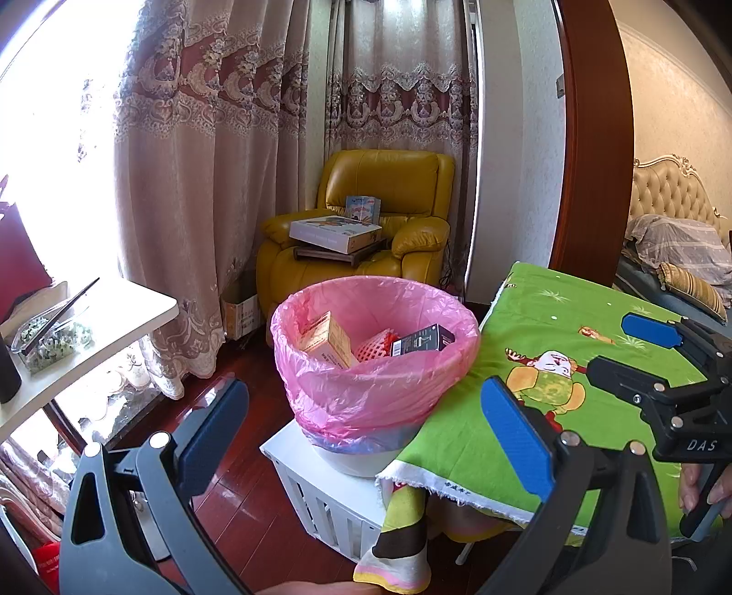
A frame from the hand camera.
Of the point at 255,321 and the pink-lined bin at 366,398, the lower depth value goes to the pink-lined bin at 366,398.
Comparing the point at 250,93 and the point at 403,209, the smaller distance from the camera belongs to the point at 250,93.
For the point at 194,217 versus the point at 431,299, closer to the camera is the point at 431,299.
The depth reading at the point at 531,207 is 119.0 centimeters.
